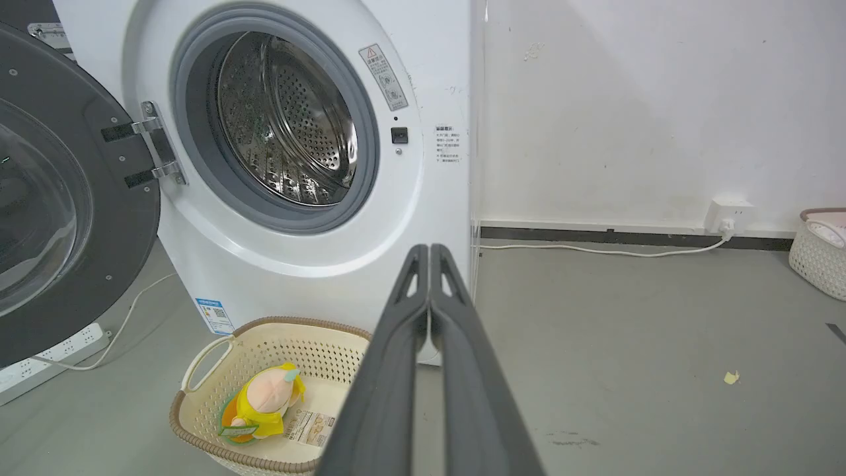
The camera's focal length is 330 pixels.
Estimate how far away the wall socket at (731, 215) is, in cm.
83.9
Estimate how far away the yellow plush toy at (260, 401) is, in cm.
52.3
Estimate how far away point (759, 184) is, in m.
0.821
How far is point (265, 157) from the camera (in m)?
0.628
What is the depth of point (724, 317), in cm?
71.7
